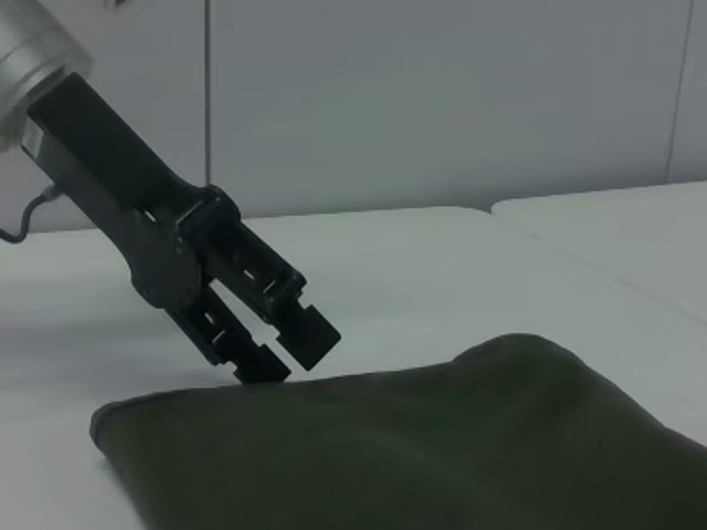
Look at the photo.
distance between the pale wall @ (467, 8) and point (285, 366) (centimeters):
39.7
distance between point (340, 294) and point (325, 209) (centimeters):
18.0
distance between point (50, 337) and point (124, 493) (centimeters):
17.0
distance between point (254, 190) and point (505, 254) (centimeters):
18.7
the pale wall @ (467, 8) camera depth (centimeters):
83.8
